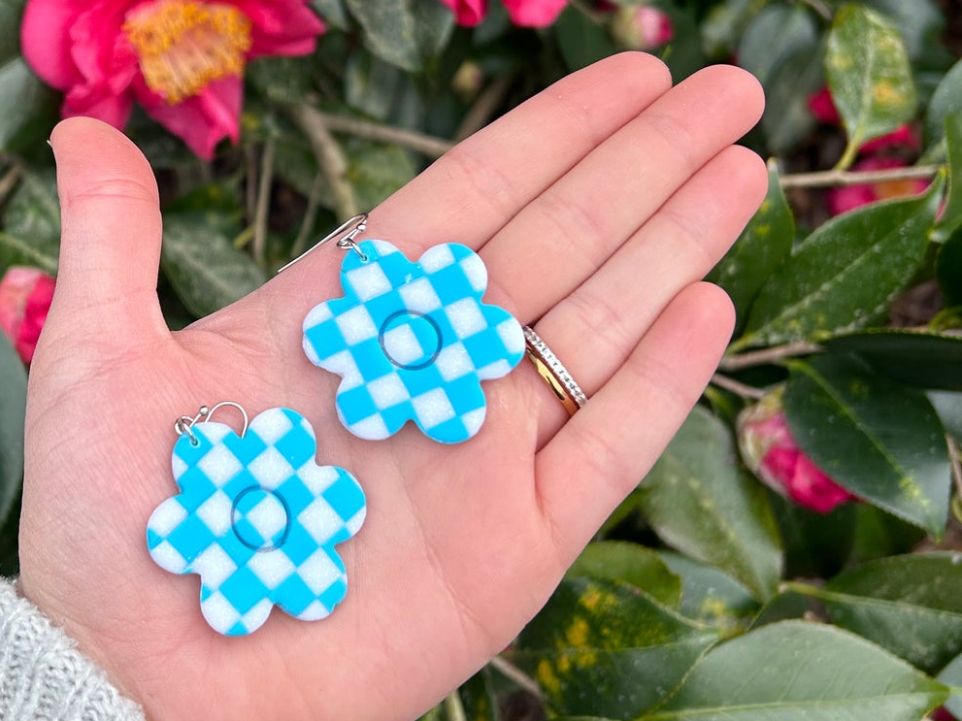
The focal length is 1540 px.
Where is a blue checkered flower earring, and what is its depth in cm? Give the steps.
Pixel: (255, 519)
Edge pixels: (213, 405), (302, 622)
Size in pixels = sqrt((302 - 213)^2 + (622 - 405)^2) = 235 px
True size ≈ 5.6 cm
Depth = focal length * true size / size in pixels = 1540 * 5.6 / 235 = 36.7 cm
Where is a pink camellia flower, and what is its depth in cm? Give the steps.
Pixel: (164, 23)
Edge pixels: (21, 23), (321, 23)
Size in pixels = 321 - 21 = 300 px
True size ≈ 7.6 cm
Depth = focal length * true size / size in pixels = 1540 * 7.6 / 300 = 39.0 cm
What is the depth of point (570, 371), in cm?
38.7
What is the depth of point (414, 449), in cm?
38.8
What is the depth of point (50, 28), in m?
0.388
